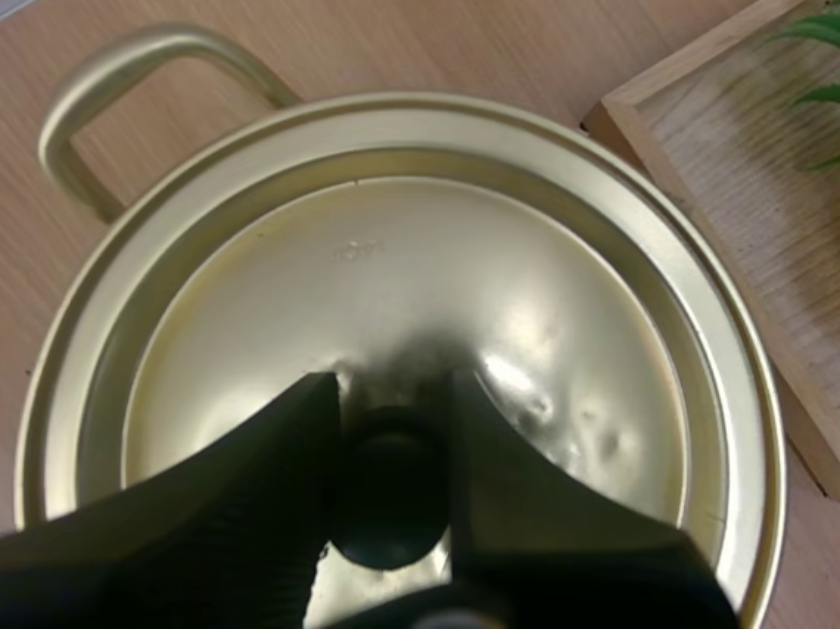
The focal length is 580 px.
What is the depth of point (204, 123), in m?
0.208
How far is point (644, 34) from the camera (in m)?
0.213
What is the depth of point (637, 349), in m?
0.135
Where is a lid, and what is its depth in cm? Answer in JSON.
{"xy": [380, 239], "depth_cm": 13.5}
